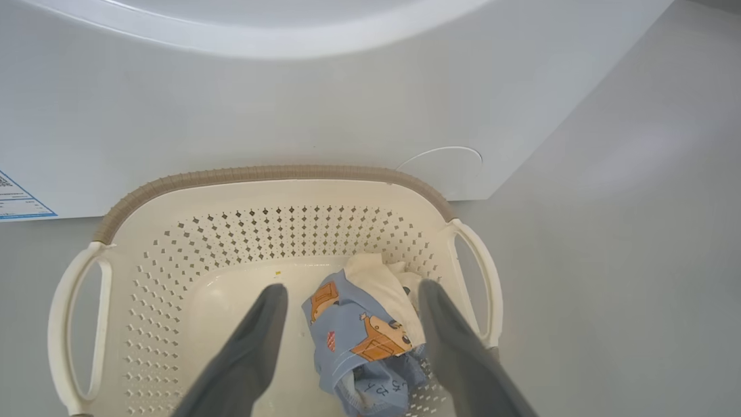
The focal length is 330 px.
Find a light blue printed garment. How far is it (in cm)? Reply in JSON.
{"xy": [366, 356], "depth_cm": 25.7}
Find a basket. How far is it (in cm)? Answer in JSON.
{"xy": [218, 232], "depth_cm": 33.2}
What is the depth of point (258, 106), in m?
0.26
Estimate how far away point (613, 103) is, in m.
0.66
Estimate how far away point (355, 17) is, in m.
0.22
